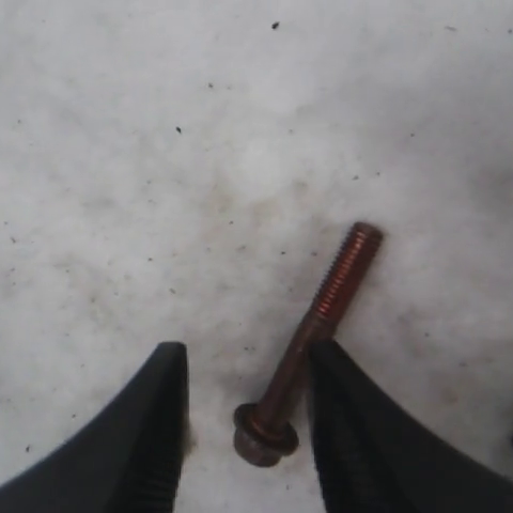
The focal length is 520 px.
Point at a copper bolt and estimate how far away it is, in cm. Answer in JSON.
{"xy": [322, 316], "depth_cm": 14.4}
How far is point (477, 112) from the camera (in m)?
0.133
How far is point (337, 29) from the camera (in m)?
0.133
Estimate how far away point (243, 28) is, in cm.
13.7
